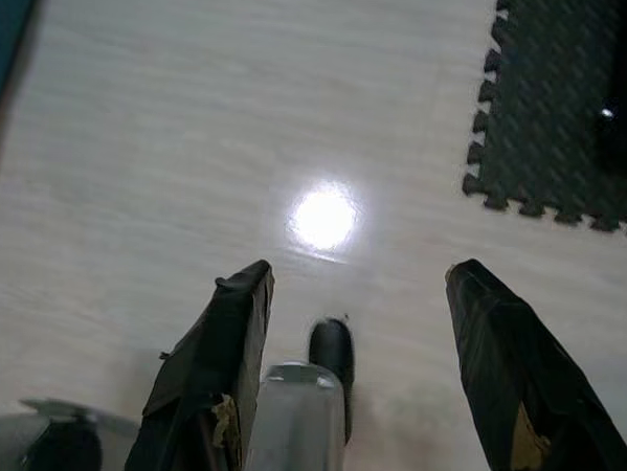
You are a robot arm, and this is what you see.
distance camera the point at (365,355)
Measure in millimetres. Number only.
676

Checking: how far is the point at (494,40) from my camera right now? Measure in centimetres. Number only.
70.7

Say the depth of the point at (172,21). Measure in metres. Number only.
0.839

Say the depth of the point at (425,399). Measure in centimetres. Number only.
65.1

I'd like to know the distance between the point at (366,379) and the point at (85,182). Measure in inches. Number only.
25.7

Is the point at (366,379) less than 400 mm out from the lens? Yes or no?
no

